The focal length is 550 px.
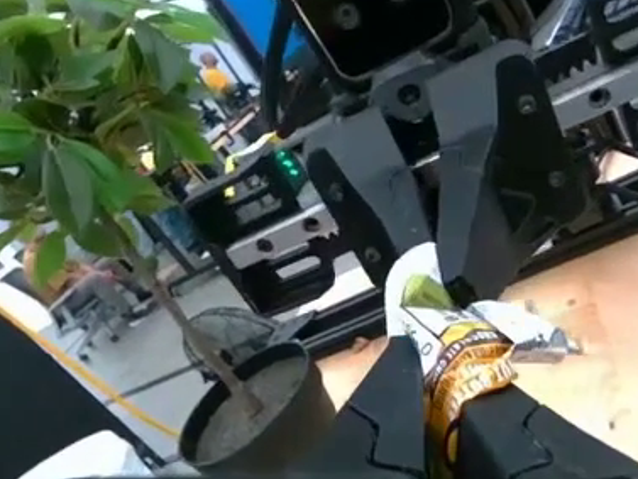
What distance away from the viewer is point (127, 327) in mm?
4850

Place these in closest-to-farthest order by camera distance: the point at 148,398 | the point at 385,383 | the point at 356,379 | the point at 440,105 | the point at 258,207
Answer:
the point at 385,383, the point at 440,105, the point at 258,207, the point at 356,379, the point at 148,398

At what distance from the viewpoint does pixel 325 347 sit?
0.595 meters

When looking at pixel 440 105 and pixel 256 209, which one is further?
pixel 256 209

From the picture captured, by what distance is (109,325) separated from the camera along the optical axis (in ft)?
15.841

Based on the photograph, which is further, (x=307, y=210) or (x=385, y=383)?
(x=307, y=210)

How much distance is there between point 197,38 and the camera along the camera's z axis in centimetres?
33.7

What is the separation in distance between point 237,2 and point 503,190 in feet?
3.093

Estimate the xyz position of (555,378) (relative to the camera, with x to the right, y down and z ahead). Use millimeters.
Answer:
(168, 98, 372)

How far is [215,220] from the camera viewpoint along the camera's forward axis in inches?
7.95

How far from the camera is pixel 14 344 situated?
6.947 feet

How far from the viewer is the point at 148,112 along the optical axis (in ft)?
1.055

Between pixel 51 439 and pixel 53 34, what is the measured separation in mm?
2121

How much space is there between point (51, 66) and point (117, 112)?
0.038m

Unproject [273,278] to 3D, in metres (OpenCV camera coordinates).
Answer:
(-0.017, 0.015, 0.217)

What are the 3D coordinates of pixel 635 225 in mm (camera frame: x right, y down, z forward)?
(270, -12, 444)

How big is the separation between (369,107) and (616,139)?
0.082 metres

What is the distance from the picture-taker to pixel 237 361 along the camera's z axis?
46.3 centimetres

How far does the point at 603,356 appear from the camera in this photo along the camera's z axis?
36.1 centimetres

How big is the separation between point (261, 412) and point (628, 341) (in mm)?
264

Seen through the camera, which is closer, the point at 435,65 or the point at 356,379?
the point at 435,65

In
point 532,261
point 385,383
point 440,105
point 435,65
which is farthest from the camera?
point 532,261

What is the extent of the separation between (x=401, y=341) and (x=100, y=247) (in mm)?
276
